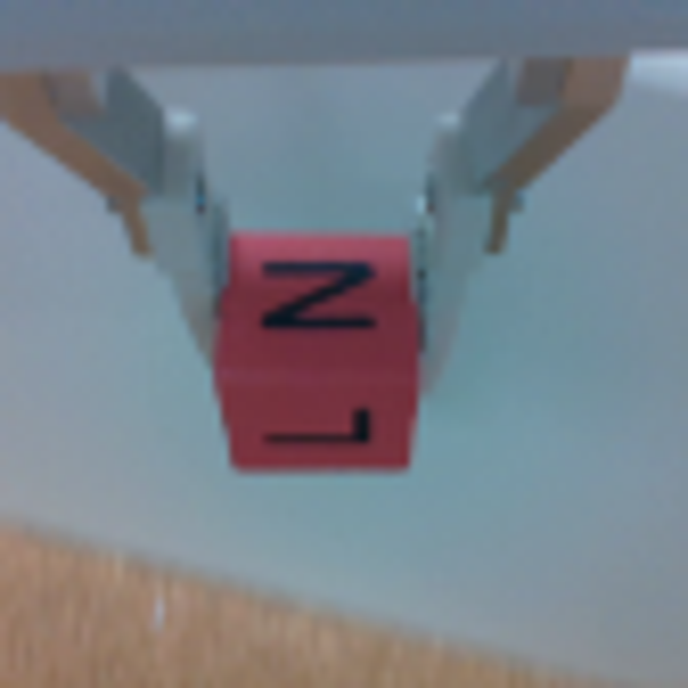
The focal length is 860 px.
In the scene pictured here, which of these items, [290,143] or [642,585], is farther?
[642,585]

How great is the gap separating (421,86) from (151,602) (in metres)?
0.230

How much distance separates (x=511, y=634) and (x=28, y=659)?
18.6 centimetres

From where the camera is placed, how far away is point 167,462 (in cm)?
32.2

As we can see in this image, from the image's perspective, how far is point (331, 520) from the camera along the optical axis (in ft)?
1.070

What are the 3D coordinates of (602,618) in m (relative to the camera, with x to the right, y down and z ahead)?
(0.096, 0.106, 0.335)

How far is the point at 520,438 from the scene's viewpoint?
11.47 inches

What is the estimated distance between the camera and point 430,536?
1.064 feet

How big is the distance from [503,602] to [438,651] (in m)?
0.038

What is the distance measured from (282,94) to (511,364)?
0.358ft

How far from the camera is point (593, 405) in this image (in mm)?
279

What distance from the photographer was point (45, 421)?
32.1 cm

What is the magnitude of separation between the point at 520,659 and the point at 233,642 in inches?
4.62

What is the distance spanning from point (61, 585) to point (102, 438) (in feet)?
0.232

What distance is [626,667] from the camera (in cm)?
34.9

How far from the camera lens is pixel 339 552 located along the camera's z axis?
33.6 centimetres

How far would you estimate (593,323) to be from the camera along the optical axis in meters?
0.262

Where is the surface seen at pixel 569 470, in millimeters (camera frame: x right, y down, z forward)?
(74, 43, 296)

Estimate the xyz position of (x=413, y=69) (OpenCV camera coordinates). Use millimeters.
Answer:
(16, -74, 231)

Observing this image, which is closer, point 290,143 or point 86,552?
point 290,143
